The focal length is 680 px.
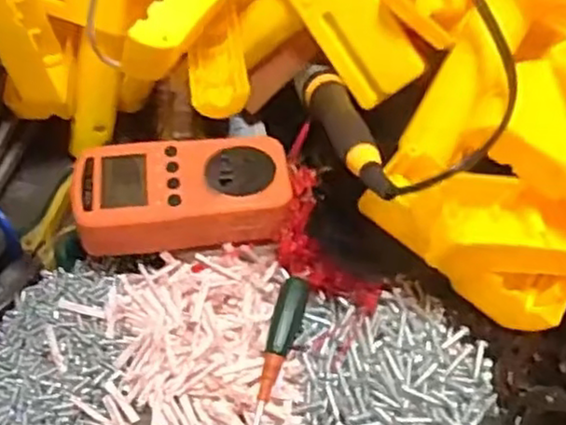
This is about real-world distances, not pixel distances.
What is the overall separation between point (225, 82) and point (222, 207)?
0.275 feet

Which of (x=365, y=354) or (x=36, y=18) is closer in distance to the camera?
(x=365, y=354)

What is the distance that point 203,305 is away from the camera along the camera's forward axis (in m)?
0.389

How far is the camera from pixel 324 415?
372 millimetres

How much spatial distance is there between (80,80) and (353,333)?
0.254 meters

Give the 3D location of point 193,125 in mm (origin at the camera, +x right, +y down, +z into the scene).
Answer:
(-64, -59, 474)

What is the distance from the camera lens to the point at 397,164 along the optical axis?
1.327ft

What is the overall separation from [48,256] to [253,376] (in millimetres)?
151

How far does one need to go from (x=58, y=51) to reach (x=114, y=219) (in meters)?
0.141

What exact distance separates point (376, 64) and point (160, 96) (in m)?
0.156

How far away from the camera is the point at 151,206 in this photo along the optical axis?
387 millimetres

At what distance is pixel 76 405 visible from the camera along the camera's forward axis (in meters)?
0.357

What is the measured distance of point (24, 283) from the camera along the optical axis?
406mm

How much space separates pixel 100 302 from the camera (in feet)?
1.293

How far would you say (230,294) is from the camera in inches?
15.72

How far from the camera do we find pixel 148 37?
38.3 centimetres

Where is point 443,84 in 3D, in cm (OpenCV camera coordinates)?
(8.5, -6.9, 41.6)

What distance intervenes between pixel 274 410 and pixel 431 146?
170 mm

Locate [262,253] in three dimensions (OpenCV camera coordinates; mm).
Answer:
(-14, 26, 416)
